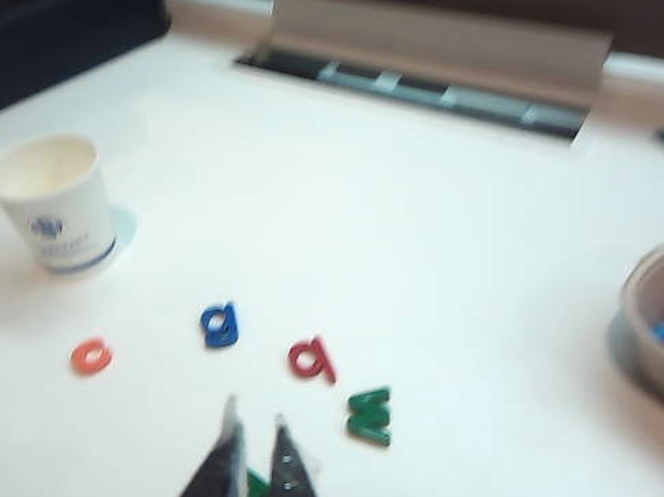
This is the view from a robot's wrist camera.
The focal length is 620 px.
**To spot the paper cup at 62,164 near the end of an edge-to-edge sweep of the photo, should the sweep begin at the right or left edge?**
right

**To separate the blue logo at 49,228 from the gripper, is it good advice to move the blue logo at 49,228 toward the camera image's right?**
no

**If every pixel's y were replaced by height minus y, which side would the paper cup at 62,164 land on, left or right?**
left

